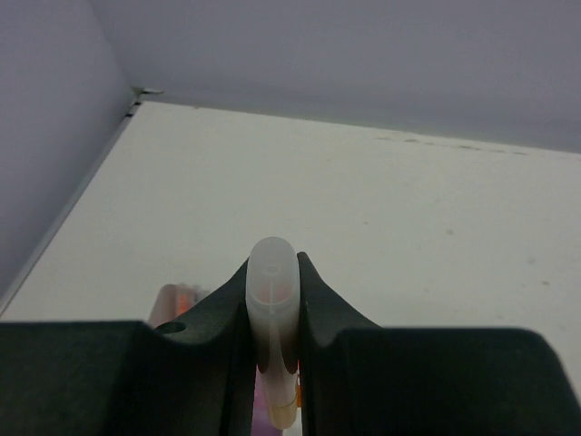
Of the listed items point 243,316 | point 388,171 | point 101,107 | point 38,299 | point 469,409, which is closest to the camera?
point 469,409

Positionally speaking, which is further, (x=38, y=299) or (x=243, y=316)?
(x=38, y=299)

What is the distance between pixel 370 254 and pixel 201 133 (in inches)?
11.88

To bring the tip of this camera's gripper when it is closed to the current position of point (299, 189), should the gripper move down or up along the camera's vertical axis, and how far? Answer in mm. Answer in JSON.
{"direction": "up", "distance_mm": 65}

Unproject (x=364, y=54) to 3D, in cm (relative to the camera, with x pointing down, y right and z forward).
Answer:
(-21.8, 9.0, 46.1)

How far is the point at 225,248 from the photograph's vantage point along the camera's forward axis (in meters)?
0.410

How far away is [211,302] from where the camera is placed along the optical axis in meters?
0.096

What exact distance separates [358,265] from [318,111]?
270 mm

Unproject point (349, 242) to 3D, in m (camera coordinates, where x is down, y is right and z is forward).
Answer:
(0.026, 0.062, 0.409)

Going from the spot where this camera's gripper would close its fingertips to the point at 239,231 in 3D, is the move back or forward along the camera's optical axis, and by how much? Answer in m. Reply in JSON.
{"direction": "forward", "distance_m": 0.275}

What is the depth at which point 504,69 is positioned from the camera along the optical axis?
440 millimetres

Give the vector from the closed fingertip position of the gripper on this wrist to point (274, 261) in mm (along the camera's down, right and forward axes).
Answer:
(-12, 2, -40)

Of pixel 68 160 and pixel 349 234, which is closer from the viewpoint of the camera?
pixel 349 234

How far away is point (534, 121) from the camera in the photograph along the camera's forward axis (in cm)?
48.9

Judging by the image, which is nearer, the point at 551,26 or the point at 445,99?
the point at 551,26

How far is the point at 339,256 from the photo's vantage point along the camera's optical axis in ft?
1.312

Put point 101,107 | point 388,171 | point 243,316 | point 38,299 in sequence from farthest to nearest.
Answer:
1. point 101,107
2. point 388,171
3. point 38,299
4. point 243,316

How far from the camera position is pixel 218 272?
0.394 m

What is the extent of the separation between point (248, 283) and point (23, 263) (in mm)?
461

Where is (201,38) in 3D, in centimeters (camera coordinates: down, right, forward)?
(-25.4, -13.3, 49.1)

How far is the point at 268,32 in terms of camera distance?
1.519 ft

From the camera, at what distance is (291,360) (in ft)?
0.356

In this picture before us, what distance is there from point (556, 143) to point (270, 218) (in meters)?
0.417

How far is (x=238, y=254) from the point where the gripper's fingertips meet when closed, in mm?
264

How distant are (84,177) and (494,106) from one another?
1.911ft

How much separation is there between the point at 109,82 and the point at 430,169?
0.495m

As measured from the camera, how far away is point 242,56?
0.501 meters
